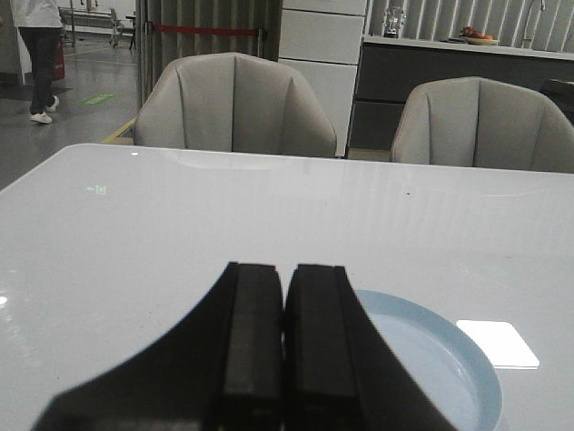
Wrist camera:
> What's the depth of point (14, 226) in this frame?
around 54.3 cm
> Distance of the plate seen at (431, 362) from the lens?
around 38.8 cm
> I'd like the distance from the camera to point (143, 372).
around 7.2 cm
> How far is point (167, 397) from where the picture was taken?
around 6.7 cm
